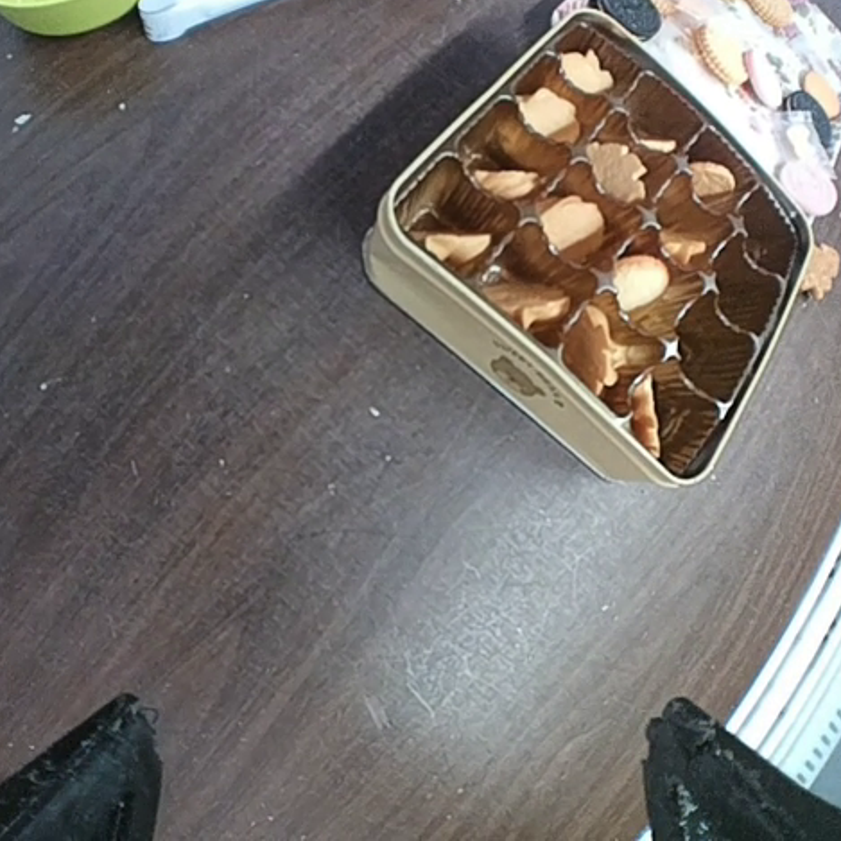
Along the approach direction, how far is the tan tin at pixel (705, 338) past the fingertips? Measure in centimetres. Looks like 20.2 cm.
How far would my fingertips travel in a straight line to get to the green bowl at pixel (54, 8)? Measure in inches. Around 12.3 in, I'd say.
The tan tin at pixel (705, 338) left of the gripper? No
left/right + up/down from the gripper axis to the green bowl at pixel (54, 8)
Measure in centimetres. It's 16.1 cm to the left and 18.1 cm up.
